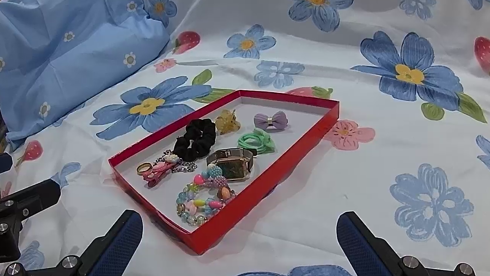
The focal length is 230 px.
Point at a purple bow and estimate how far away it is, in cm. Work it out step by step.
Location: (278, 121)
Edges: (254, 123), (287, 119)
Size in pixels = sqrt((287 - 254)^2 + (123 - 119)^2) = 33 px
Physical size: about 4.9 cm
Distance from the camera = focal length * physical size / size in pixels = 230 * 4.9 / 33 = 34.2 cm
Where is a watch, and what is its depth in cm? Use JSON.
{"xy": [236, 162], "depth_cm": 25.0}
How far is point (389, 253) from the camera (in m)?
0.07
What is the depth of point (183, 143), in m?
0.33
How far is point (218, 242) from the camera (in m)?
0.18
